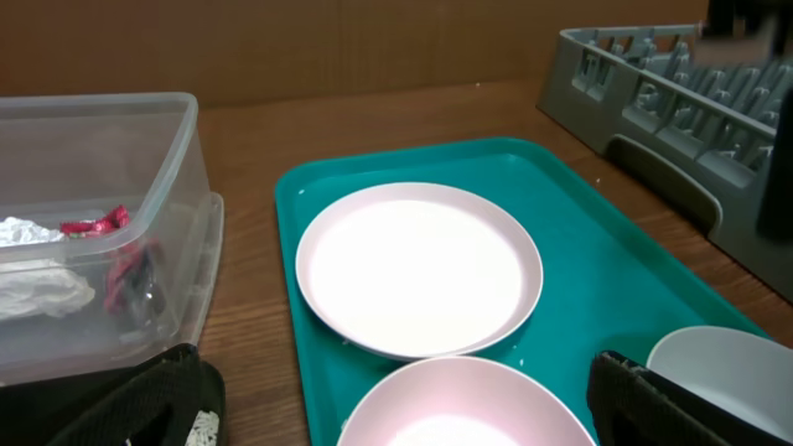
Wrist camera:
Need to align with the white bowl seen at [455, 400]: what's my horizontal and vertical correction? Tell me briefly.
1.2 in right and 4.2 in down should do it.
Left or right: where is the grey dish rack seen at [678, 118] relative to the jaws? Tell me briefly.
I'm going with right.
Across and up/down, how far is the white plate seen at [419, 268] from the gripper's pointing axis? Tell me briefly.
It's 0.7 in right and 3.9 in down.
